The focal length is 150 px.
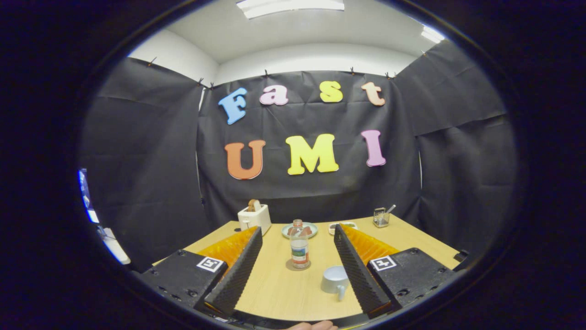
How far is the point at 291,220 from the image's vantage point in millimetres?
981

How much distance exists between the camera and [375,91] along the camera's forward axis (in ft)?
3.463

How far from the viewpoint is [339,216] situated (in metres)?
0.971

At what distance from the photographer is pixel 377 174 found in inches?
38.78

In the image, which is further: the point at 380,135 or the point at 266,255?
the point at 380,135

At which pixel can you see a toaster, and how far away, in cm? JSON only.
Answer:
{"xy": [254, 217], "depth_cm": 70.5}

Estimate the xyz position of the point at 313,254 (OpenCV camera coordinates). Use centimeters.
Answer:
(6.5, 38.3, 51.5)

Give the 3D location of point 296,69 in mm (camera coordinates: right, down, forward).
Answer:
(-7, -1131, 1150)

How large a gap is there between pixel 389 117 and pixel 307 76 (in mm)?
826

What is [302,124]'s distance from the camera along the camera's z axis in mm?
1068

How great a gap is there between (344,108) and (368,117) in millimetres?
213

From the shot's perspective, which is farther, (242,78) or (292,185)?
(242,78)

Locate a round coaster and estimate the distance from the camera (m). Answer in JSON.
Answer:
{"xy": [290, 266], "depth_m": 0.438}

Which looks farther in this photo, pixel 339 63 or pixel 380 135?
pixel 339 63

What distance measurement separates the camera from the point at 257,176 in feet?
3.403

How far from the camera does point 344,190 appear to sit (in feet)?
3.224

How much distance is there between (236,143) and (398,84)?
1686mm

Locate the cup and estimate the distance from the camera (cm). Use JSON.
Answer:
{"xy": [335, 279], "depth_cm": 26.4}

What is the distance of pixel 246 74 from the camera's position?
118.1cm

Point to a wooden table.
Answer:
(274,293)

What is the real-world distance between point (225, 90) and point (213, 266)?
1.571 m

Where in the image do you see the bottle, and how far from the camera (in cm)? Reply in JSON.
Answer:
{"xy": [300, 245], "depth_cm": 41.9}
